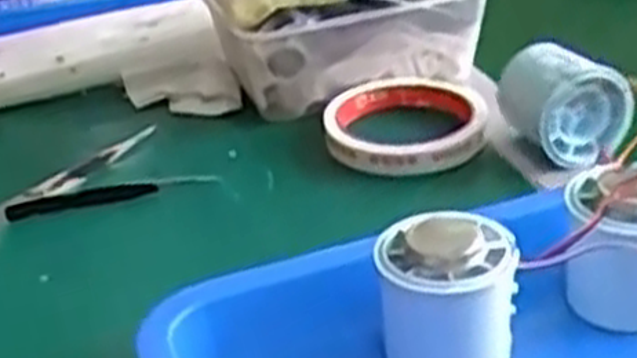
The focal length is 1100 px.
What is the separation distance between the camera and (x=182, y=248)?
23.39 inches

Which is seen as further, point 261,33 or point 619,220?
point 261,33

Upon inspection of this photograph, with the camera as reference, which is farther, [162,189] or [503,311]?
[162,189]

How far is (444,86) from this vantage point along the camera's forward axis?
66.5 cm

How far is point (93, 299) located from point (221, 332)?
172 millimetres

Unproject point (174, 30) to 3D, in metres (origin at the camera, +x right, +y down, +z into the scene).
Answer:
(-0.094, -0.097, 0.720)

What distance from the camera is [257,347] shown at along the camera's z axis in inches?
17.92

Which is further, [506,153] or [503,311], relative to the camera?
[506,153]

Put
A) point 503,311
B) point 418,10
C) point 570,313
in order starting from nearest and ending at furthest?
point 503,311 → point 570,313 → point 418,10

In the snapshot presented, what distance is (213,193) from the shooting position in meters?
0.582

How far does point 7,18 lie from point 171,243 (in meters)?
0.270

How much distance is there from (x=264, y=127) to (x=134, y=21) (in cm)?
15.1

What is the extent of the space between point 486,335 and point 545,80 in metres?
0.207

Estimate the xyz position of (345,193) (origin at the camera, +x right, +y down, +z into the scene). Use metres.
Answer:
(0.015, 0.008, 0.605)

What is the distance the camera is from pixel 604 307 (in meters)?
0.452

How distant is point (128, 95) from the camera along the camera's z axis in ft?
2.317

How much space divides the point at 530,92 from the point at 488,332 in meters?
0.212

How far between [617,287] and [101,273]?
11.03 inches

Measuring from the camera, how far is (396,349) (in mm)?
440

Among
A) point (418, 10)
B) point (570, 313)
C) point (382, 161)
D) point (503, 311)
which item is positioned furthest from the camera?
point (418, 10)

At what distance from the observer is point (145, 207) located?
23.11 inches

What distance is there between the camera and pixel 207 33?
70.1 cm

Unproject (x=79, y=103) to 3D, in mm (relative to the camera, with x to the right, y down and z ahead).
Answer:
(-148, -47, 686)
